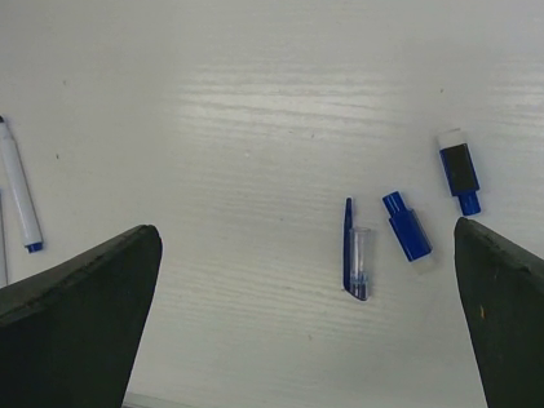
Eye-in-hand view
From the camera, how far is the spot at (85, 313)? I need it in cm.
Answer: 10.9 cm
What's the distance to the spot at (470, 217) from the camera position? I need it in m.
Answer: 0.237 m
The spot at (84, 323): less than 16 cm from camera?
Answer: yes
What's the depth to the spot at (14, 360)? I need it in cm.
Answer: 8.6 cm
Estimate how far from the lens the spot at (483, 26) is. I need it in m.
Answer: 0.228 m
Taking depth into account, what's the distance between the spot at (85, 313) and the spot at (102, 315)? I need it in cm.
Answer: 0.8 cm
